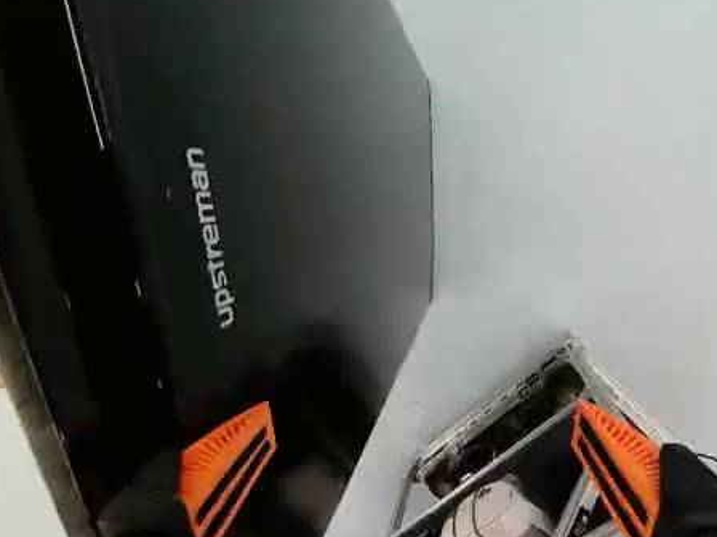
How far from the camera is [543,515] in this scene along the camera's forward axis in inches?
19.37

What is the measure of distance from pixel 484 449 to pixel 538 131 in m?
0.703

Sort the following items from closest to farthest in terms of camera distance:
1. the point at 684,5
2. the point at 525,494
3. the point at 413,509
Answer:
the point at 525,494 < the point at 684,5 < the point at 413,509

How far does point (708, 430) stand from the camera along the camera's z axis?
0.742 metres

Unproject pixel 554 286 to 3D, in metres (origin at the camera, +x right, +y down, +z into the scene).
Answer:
(0.437, 0.038, 0.806)

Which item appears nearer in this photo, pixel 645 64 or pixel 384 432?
pixel 645 64

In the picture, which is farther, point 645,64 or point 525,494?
point 645,64

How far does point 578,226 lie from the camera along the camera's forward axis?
77.2 centimetres

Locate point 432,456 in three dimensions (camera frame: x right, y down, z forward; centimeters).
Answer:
(18.6, 48.0, 90.5)

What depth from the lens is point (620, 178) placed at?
0.734m

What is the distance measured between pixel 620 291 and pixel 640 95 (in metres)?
0.383

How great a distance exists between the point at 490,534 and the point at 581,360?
0.366 metres

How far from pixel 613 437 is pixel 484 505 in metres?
0.502

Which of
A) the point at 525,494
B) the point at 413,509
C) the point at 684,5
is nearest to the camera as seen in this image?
the point at 525,494

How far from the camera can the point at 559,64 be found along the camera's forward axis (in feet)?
2.430

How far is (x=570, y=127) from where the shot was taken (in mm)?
750

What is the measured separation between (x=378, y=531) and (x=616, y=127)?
1234 mm

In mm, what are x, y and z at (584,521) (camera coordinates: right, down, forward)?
(261, 294, 373)

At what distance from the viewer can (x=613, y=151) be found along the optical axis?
2.398ft

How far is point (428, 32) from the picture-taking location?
80.6 cm

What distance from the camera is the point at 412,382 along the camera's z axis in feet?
3.142

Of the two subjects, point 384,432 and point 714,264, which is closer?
point 714,264

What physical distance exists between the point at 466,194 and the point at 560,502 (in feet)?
2.029
